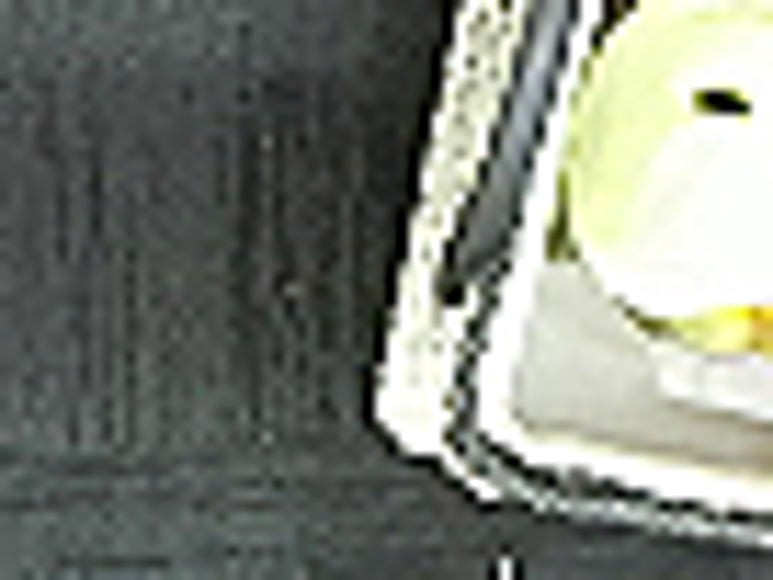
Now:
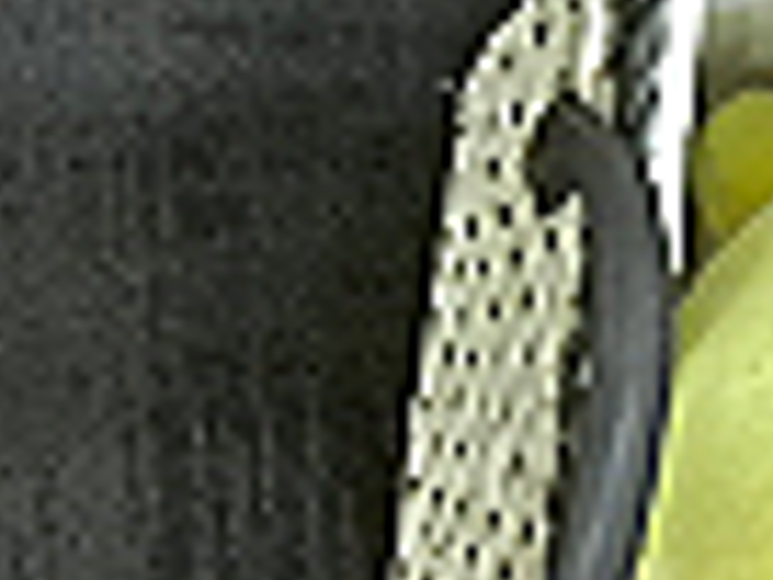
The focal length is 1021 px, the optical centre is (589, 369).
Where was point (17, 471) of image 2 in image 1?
[137, 154]
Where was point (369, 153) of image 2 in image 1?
out of view
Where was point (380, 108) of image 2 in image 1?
out of view
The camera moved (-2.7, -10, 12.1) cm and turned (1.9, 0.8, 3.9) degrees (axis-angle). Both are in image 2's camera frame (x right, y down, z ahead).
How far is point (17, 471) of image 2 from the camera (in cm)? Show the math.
Same point in image 1: (137, 154)
Lens distortion: small
With the camera's turn undone = (137, 154) rotated by (-1.9, -0.8, -3.9) degrees = (110, 219)
Parallax in y = 219 - 471 = -252 px
Pixels from centre = 219 - 369 = -150 px
Depth = (focal length * move down - pixels from centre * move ahead) / parallax = (1021 * (-10) - (-150) * 12.1) / (-252) = (-10210 - (-1815)) / (-252) = -8395 / (-252) = 33.3 cm
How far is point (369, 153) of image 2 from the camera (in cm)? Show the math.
Same point in image 1: out of view, so can't triangulate
Depth ≈ 37.0 cm
